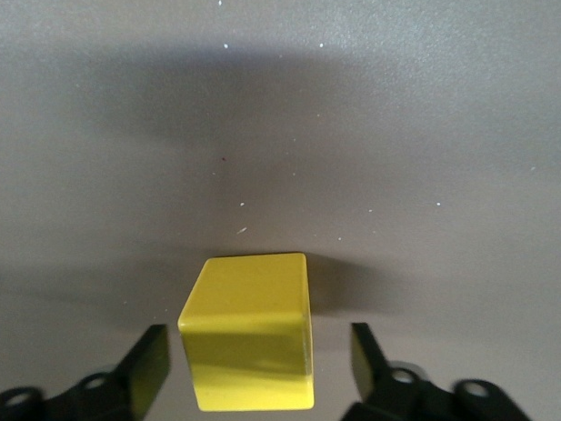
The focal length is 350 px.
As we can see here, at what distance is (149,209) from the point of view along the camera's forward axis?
0.594ft

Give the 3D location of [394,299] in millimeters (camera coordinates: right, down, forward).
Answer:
(62, 49, 191)

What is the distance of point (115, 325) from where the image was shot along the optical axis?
20.9cm

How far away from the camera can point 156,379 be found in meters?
0.143

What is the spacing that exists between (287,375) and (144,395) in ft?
0.184

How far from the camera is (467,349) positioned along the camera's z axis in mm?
200

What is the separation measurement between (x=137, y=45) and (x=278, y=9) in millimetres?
63

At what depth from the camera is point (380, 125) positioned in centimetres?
15.9

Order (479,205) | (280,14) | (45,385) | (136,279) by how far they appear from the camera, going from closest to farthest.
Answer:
(280,14)
(479,205)
(136,279)
(45,385)

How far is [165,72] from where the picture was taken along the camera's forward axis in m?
0.157

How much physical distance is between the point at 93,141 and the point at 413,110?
15.1 cm

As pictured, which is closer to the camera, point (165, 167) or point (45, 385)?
point (165, 167)

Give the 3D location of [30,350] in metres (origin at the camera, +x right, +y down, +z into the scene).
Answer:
(-0.157, 0.088, 0.220)

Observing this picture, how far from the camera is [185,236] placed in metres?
0.185

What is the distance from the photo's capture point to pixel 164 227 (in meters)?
0.184

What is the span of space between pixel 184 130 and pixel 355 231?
0.318 feet

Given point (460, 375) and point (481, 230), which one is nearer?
point (481, 230)

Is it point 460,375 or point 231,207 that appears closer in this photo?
point 231,207

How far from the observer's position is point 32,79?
0.161 m

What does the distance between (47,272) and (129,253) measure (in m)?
0.052

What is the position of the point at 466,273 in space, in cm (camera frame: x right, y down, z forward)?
(9.8, 3.3, 18.3)

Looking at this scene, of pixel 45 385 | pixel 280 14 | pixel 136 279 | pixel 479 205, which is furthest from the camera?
pixel 45 385

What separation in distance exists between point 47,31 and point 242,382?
175 millimetres
